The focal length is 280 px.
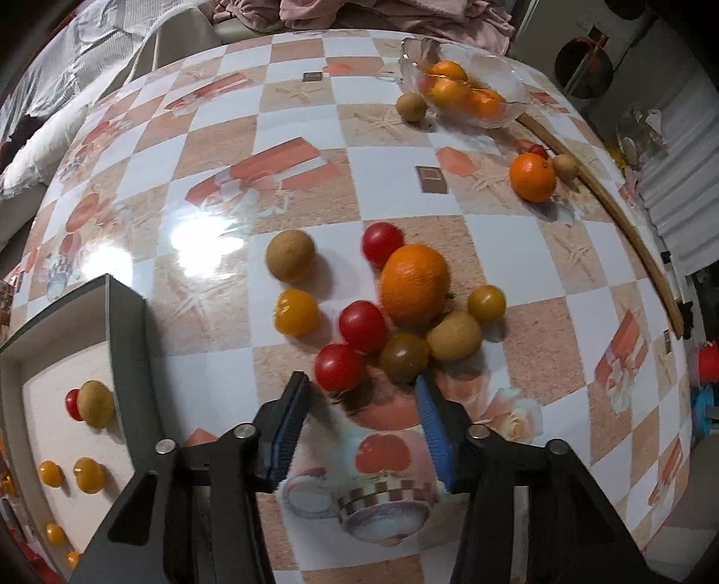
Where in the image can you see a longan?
(95, 403)

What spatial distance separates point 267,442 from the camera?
6.9 cm

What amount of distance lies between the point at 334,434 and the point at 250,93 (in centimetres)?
28.8

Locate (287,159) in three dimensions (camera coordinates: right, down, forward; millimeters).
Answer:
(-50, -100, 165)

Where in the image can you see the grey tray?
(128,342)

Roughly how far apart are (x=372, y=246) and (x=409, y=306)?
1.52 inches

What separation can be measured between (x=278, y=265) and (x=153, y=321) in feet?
0.284

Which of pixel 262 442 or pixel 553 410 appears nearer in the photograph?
pixel 262 442

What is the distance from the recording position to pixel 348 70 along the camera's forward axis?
21.3 cm

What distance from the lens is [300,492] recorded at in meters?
0.110

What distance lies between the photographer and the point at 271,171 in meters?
0.161

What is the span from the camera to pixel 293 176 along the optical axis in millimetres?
161

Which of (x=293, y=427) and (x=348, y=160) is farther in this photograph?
(x=348, y=160)

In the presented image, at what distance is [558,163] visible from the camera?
0.590 ft

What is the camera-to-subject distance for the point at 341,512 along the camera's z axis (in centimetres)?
10.9

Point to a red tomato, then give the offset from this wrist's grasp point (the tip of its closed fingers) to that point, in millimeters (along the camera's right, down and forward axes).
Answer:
(338,367), offset (-9, -10, -18)

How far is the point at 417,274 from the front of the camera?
0.111 meters

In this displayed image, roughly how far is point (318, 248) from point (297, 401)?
0.084 metres

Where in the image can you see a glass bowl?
(503,86)

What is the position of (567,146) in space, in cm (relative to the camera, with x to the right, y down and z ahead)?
(24.0, -18.8, 21.7)

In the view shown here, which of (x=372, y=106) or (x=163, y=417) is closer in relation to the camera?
(x=163, y=417)

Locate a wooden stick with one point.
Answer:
[629, 225]
